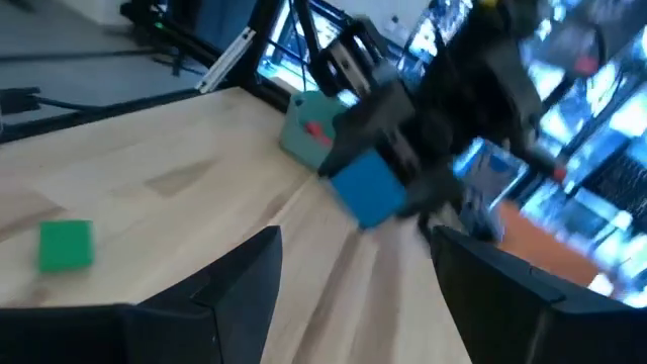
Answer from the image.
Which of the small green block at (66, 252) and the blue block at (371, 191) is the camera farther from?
The small green block

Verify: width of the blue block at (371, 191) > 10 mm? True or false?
True

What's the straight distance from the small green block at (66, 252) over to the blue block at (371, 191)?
~22 cm

